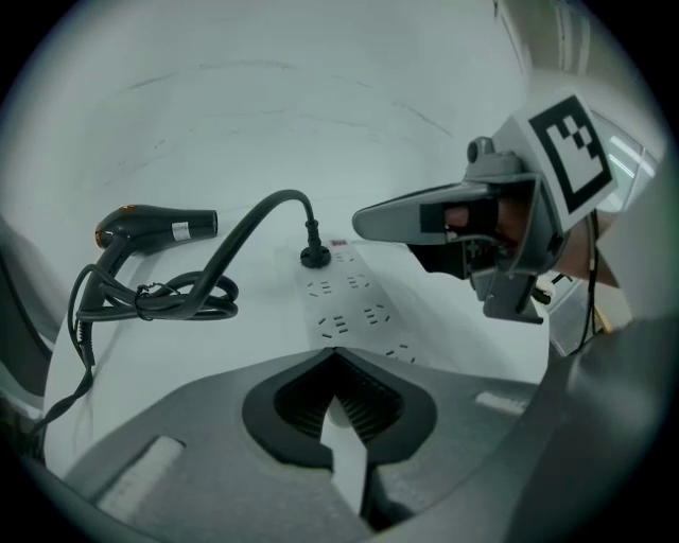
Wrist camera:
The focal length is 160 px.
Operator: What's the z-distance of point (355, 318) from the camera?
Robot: roughly 14.3 cm
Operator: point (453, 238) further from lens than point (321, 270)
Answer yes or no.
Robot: no
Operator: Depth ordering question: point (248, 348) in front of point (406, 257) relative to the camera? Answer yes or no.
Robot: yes
